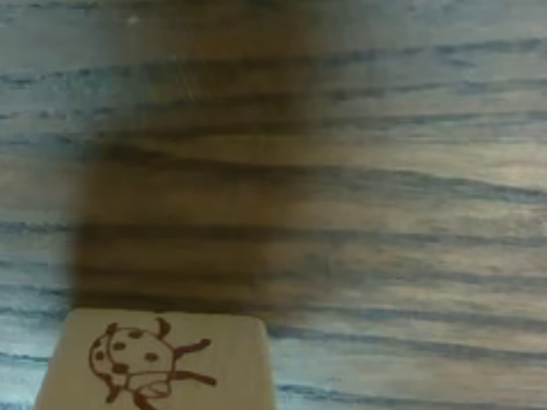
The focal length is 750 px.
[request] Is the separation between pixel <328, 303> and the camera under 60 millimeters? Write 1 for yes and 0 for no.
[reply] 0
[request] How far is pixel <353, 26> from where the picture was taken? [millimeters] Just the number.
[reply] 101
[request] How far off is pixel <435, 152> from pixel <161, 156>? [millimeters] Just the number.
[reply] 38
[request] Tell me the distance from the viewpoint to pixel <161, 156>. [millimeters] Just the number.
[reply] 104
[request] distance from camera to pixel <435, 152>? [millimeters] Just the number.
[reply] 108
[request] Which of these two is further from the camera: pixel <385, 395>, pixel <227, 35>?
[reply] pixel <385, 395>
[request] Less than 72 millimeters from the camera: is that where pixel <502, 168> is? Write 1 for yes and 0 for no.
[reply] 0
